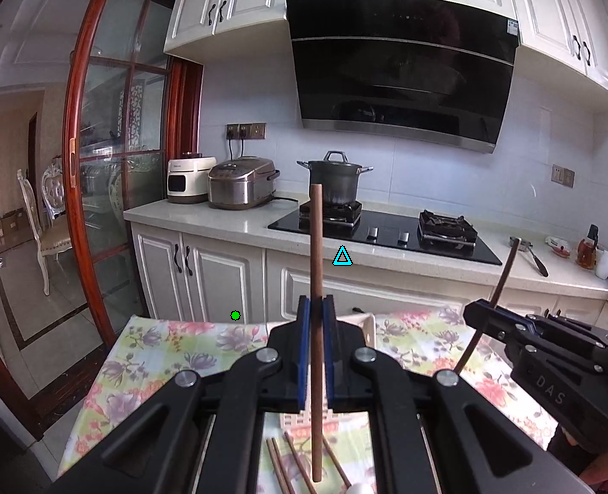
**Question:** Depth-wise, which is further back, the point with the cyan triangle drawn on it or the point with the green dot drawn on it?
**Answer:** point with the green dot drawn on it

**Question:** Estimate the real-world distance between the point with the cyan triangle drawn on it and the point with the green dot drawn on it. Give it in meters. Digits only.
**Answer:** 0.535

